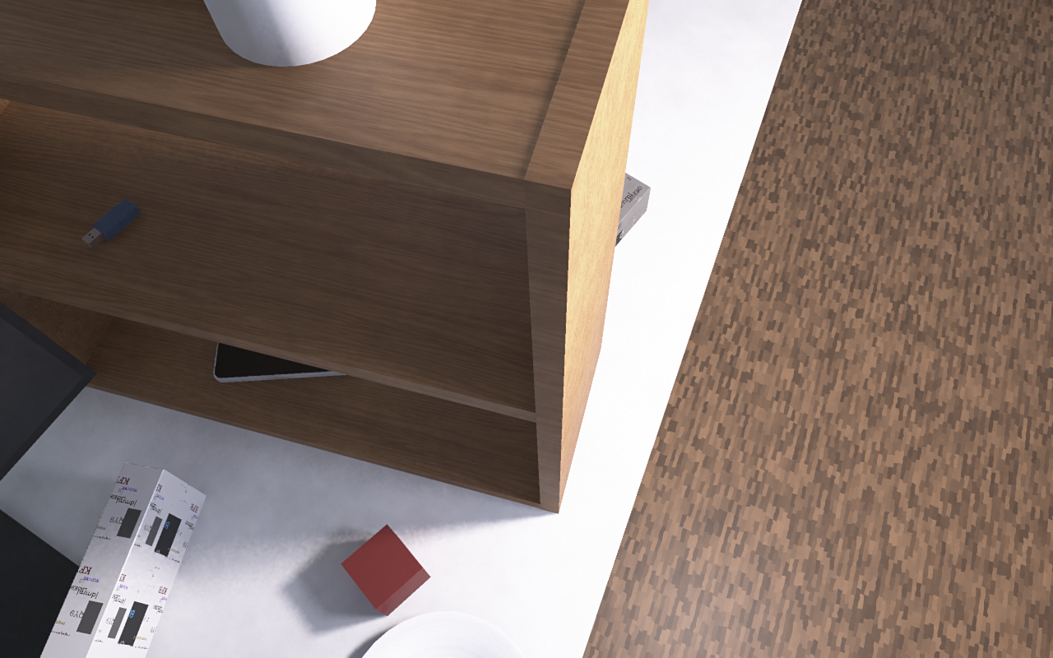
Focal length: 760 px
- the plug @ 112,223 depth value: 55 cm
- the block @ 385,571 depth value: 64 cm
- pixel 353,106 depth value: 29 cm
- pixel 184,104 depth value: 29 cm
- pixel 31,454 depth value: 75 cm
